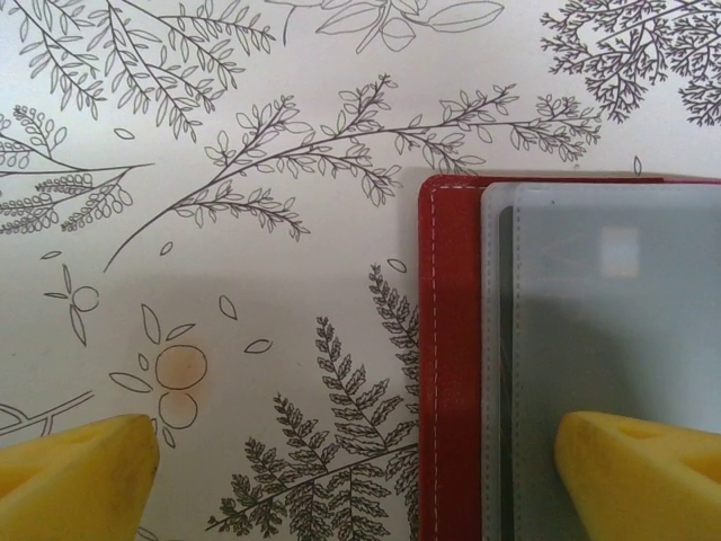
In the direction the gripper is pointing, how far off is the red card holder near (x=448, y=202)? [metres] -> 0.03 m
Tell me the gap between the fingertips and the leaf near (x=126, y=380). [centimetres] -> 6 cm
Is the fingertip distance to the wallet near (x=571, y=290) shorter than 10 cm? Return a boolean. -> true
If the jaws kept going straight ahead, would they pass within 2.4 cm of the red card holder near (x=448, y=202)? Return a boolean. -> false
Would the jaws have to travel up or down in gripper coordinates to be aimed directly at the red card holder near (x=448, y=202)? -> up
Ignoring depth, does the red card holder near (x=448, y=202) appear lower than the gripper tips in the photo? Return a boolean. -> false
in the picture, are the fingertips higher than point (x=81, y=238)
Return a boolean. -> false
